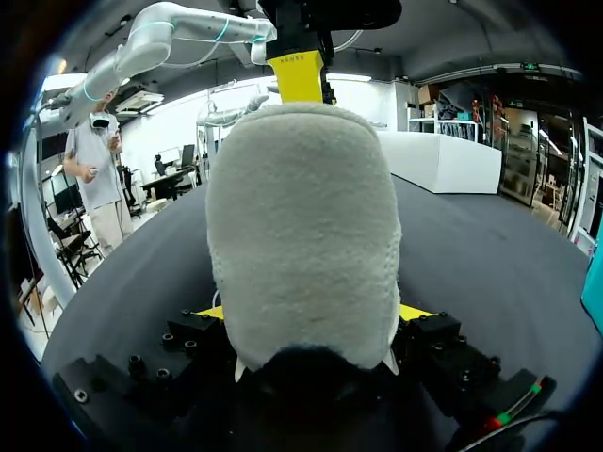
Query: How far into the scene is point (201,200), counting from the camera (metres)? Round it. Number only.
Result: 0.44
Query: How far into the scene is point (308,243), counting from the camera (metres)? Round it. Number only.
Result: 0.05
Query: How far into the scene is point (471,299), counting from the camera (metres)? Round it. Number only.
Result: 0.12
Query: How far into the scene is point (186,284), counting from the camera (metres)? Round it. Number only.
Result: 0.16
